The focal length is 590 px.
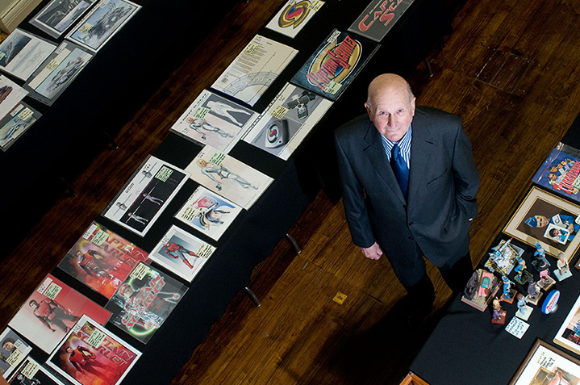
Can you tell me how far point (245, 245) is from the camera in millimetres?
3817

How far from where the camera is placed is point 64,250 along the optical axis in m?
4.93

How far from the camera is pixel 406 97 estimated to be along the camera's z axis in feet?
8.35

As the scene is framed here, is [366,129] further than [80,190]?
No

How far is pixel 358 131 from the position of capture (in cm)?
280

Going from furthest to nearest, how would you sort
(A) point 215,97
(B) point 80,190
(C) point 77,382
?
(B) point 80,190 > (A) point 215,97 > (C) point 77,382

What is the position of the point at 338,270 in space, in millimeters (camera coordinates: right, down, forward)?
(351, 568, 4316)

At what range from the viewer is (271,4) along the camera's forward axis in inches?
233

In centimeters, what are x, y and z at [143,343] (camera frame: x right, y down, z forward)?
(-85, 87, 343)

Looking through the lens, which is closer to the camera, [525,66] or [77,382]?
[77,382]

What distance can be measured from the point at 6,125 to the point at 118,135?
1.06m

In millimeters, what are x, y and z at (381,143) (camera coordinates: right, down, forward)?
(426, -228, 2753)

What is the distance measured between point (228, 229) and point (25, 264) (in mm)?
2220

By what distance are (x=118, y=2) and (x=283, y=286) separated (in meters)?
2.75

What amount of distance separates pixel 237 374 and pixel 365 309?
988 mm

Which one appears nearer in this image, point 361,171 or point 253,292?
point 361,171

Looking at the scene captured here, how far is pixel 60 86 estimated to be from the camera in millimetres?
4659

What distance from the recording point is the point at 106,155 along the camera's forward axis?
5.36 metres

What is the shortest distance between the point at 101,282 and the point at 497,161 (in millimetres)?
2956

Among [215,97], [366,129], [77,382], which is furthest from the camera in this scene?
[215,97]

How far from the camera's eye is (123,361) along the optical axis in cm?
340

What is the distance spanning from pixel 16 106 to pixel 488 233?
3.70 meters

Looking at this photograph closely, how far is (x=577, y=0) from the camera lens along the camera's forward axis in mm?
5103
